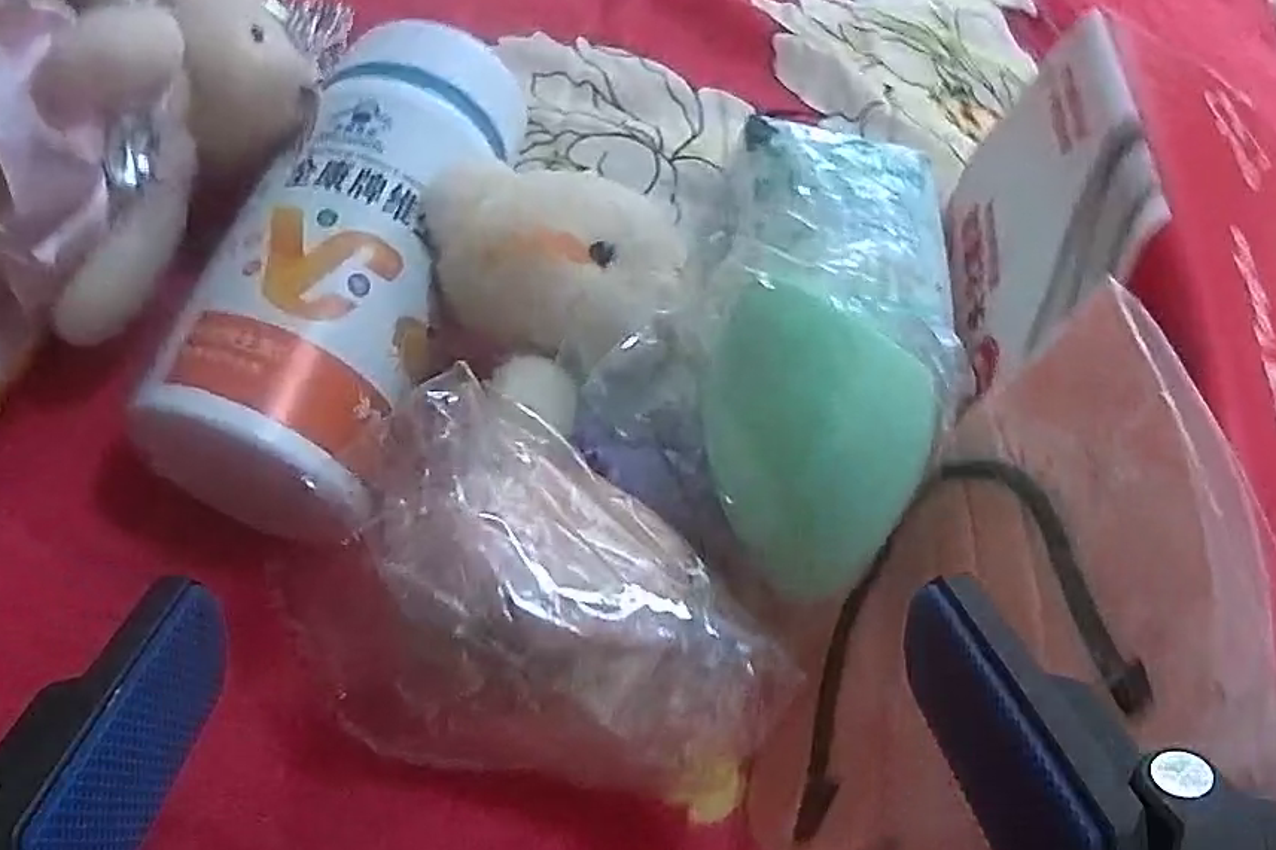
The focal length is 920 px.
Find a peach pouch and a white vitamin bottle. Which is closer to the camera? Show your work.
Peach pouch: at (1084, 505), depth ≈ 12.2 cm
White vitamin bottle: at (325, 296), depth ≈ 15.5 cm
Compare the depths: 12.2 < 15.5
Answer: peach pouch
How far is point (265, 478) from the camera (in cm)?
14.7
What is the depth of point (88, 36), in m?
0.138
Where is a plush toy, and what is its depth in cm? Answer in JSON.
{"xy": [42, 192], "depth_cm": 13.5}
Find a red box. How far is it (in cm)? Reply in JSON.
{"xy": [1248, 326], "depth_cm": 13.6}
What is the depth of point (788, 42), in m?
0.282
